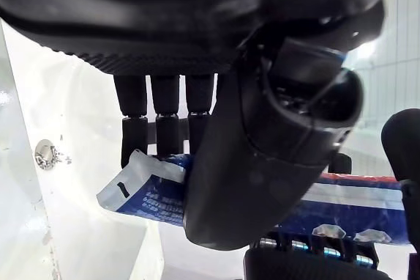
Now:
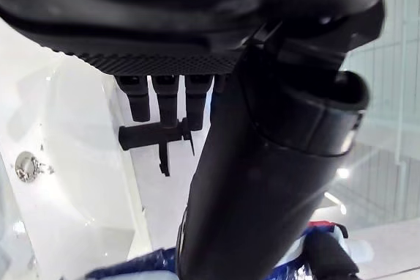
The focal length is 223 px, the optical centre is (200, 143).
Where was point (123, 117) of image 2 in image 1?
hidden
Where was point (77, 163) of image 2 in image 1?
[94, 155]
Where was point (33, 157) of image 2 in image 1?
[52, 146]
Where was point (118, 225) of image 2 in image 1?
[130, 220]
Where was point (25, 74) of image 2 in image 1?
[50, 64]
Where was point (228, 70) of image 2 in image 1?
on the gripper
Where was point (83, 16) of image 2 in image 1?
on the gripper
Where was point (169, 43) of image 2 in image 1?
on the gripper
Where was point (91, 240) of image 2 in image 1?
[103, 233]
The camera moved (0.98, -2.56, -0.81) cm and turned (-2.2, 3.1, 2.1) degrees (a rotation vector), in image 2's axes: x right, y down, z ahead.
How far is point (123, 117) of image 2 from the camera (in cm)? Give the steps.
Same point in image 1: hidden, so can't triangulate
Depth ≈ 56.3 cm
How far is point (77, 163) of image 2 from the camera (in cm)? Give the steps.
Same point in image 1: (94, 155)
Lens distortion: small
Without the rotation = (94, 155) rotated by (2.2, -3.1, -2.1) degrees = (79, 151)
Parallax in y = 151 - 163 = -12 px
Pixels from centre = 151 - 143 = 8 px
Depth = (focal length · move down - pixels from centre · move ahead) / parallax = (223 · (-2.56) - 8 · (-0.81)) / (-12) = (-570.88 - (-6.48)) / (-12) = -564.4 / (-12) = 47.0 cm
